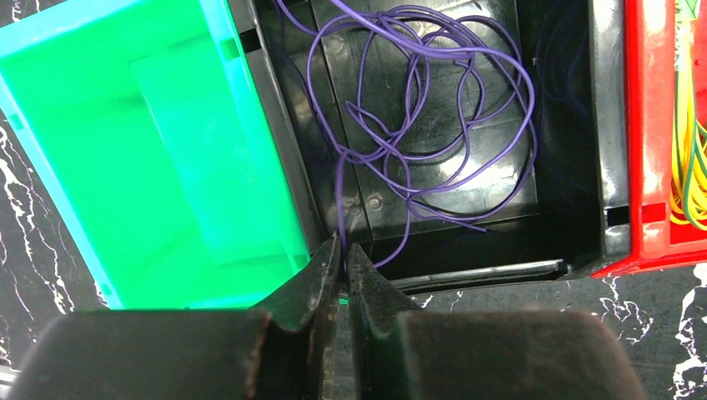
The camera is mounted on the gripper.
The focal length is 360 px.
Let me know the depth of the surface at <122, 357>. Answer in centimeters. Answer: 3.1 cm
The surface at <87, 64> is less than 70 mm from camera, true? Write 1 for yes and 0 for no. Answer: 0
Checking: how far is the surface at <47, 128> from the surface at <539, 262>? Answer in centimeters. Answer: 24.0 cm
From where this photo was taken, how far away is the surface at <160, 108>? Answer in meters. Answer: 0.228 m
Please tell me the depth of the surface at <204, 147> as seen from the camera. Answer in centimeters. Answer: 23.2 cm
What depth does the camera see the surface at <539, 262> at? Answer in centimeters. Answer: 17.1 cm
